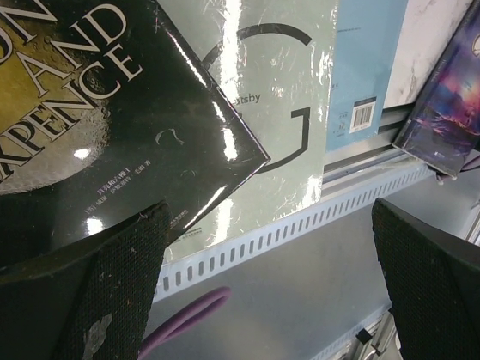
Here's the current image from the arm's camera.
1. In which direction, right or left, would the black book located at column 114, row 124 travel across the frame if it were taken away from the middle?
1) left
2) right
1
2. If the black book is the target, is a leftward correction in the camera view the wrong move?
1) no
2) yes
1
